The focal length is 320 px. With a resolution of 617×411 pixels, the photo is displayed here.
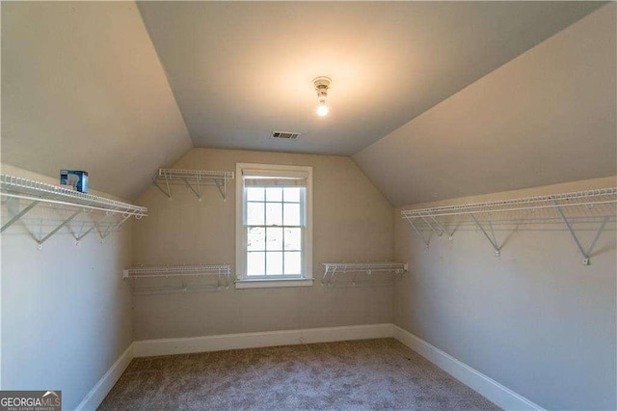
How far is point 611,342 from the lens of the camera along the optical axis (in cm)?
186

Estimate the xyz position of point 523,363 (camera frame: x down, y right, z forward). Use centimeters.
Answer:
(116, 157, 237)

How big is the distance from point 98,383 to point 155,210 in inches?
65.3

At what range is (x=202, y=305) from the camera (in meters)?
3.59

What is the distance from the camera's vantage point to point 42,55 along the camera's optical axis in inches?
47.0

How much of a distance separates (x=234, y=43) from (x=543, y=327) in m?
2.68

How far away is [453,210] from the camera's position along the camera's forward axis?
3.09m

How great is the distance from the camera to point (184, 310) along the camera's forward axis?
3545 mm

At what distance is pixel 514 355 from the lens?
2445mm

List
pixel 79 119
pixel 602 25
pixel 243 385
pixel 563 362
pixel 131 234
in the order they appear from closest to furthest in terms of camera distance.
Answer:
pixel 602 25 < pixel 79 119 < pixel 563 362 < pixel 243 385 < pixel 131 234

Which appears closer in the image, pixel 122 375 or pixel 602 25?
pixel 602 25

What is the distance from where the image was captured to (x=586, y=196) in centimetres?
184

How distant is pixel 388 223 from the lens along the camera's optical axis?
4199 mm

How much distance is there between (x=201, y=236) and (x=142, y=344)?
1270 mm

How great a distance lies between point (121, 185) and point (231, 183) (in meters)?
1.20

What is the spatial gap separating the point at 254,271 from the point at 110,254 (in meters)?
1.51

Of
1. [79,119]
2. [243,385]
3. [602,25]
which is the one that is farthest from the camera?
[243,385]

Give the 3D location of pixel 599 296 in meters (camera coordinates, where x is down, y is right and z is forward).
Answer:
(0.55, 1.74, 1.94)

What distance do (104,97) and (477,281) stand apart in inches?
120

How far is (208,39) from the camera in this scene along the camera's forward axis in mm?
1584

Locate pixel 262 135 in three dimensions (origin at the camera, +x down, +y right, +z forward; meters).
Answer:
(-0.69, -0.45, 3.19)

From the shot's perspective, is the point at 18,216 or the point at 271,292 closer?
the point at 18,216

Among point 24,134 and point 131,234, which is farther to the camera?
point 131,234
